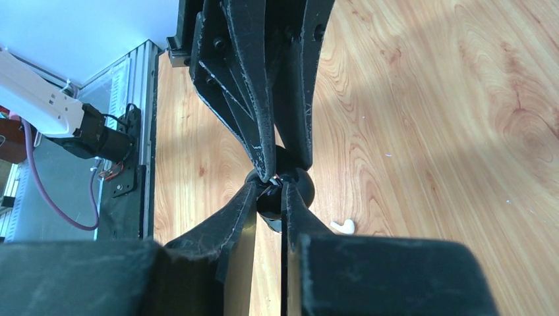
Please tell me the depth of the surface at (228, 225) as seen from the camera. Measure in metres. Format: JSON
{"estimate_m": 0.089}

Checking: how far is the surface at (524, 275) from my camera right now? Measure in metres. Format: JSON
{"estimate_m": 0.259}

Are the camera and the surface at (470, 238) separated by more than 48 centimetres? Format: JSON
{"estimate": false}

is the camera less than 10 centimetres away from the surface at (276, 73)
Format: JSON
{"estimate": false}

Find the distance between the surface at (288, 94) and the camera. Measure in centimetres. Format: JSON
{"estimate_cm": 16.7}

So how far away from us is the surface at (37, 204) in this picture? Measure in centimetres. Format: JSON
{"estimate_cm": 71.6}

